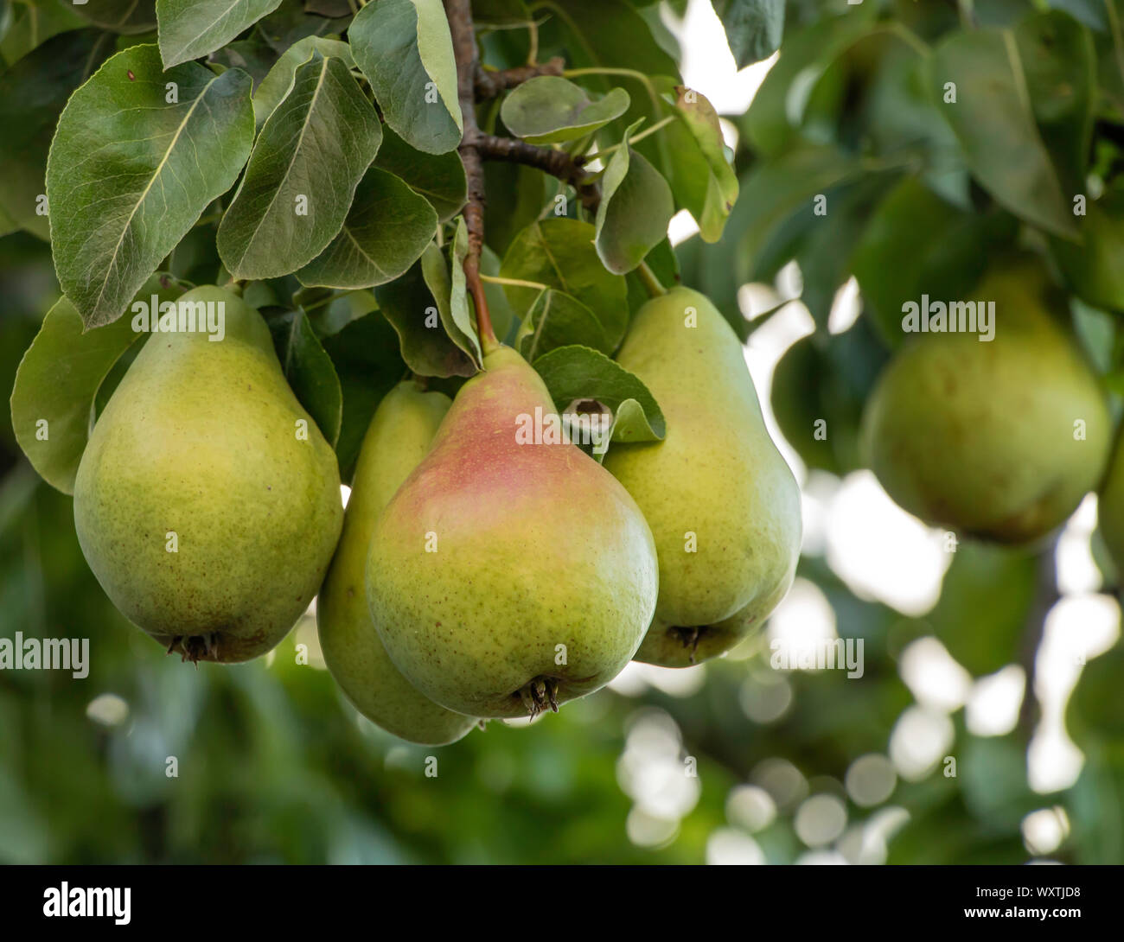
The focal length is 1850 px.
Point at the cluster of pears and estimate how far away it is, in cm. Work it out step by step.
Position in the image: (439, 524)
Edges: (74, 507), (799, 535)
Span in pixels = sqrt((799 - 74)^2 + (535 - 507)^2) = 726 px
Actual span ≈ 19.2 cm
Depth = focal length * actual span / span in pixels = 1850 * 19.2 / 726 = 48.9 cm
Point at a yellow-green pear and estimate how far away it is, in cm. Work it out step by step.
Position in the image: (706, 483)
Edges: (682, 288), (723, 652)
Span in pixels = sqrt((723 - 682)^2 + (652 - 288)^2) = 366 px
Actual span ≈ 10.2 cm
Depth = focal length * actual span / span in pixels = 1850 * 10.2 / 366 = 51.6 cm
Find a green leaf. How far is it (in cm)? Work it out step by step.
Position in the image: (139, 171)
Edges: (70, 297), (195, 66)
Span in pixels = sqrt((195 - 70)^2 + (297 - 66)^2) = 263 px
Actual span ≈ 6.9 cm
Depth = focal length * actual span / span in pixels = 1850 * 6.9 / 263 = 48.5 cm
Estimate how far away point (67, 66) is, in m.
0.622
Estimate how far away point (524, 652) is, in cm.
46.1
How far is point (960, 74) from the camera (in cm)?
75.0
